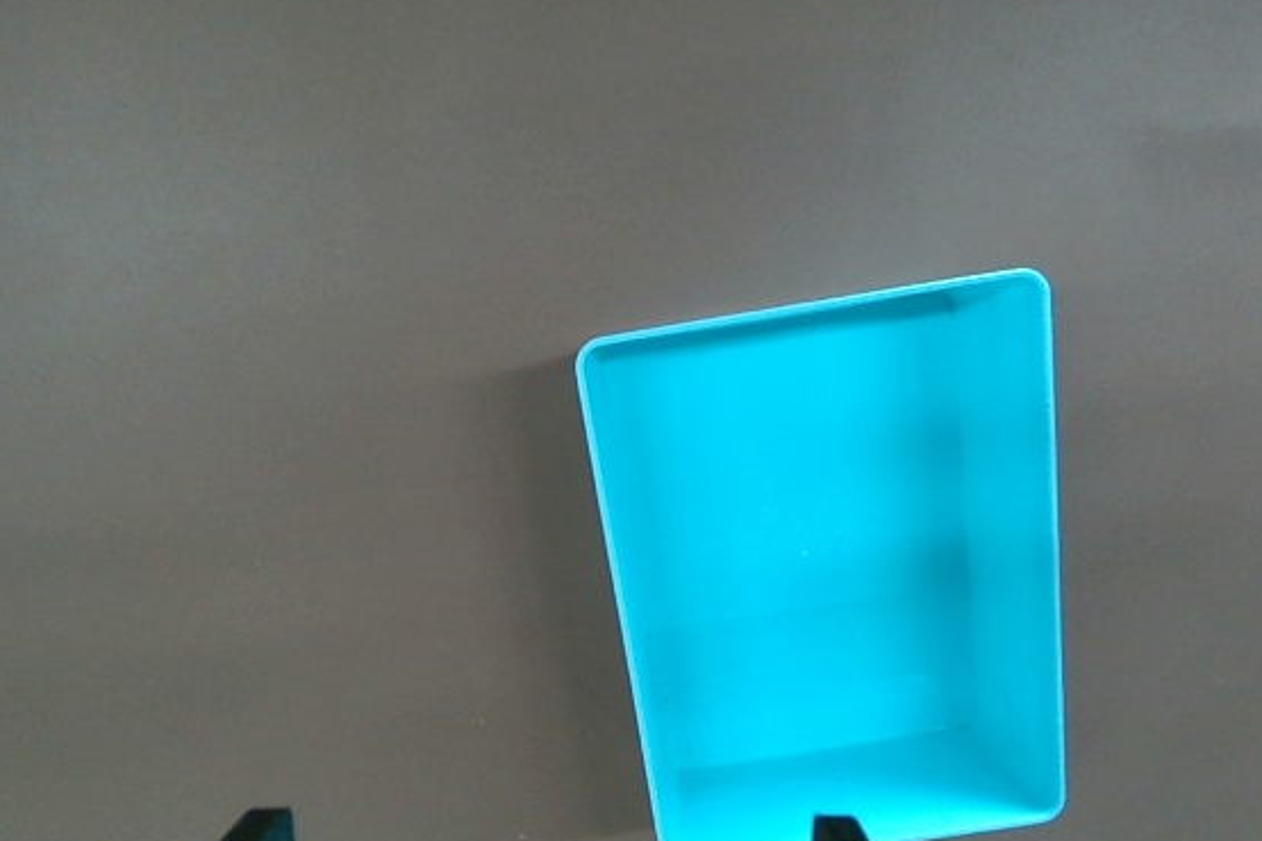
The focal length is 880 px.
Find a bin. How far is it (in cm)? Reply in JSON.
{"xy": [1024, 535], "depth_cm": 48.9}
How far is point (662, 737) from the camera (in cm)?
60.2
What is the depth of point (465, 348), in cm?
53.7
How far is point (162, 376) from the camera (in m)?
0.54
